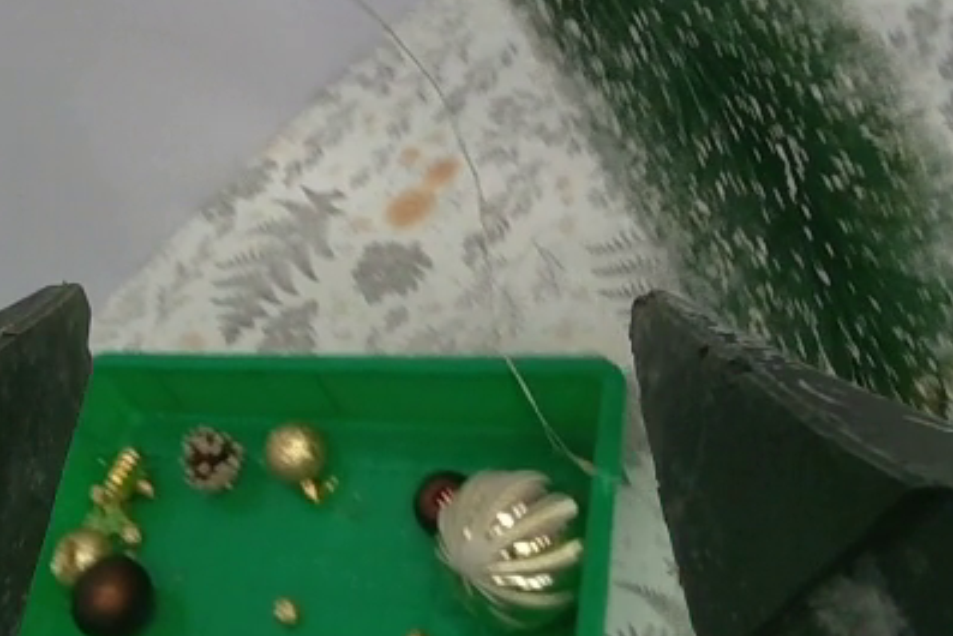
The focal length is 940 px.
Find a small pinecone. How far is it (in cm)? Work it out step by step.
Location: (210, 452)
Edge pixels: (213, 430), (213, 490)
Size in pixels = 490 - 430 = 60 px
Physical size ≈ 3.6 cm
Distance from the camera = focal length · physical size / size in pixels = 940 · 3.6 / 60 = 56.4 cm
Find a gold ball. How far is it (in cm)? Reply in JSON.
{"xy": [82, 548], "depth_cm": 57.0}
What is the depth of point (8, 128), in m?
0.67
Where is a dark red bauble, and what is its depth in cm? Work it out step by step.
Location: (114, 591)
Edge pixels: (73, 598), (152, 598)
Size in pixels = 152 - 73 = 79 px
Physical size ≈ 4.5 cm
Distance from the camera = focal length · physical size / size in pixels = 940 · 4.5 / 79 = 53.5 cm
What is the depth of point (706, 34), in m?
0.27
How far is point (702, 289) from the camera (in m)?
0.34
